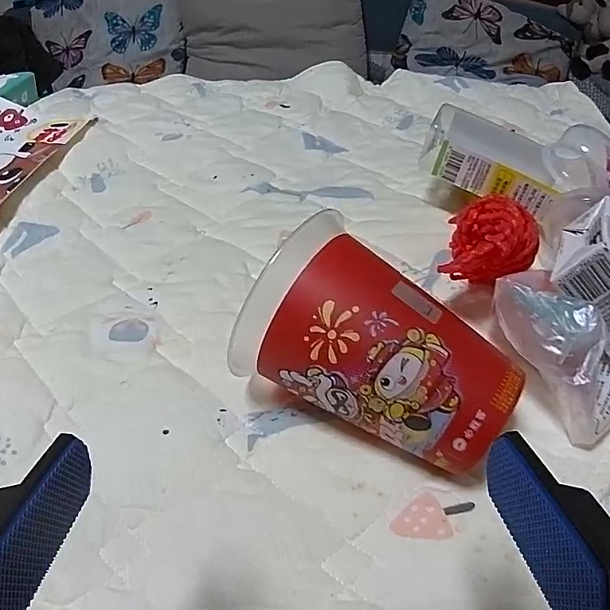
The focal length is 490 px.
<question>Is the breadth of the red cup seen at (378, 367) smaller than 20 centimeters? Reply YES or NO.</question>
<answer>YES</answer>
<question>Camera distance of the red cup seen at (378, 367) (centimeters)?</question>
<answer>18.8 centimeters, roughly.</answer>
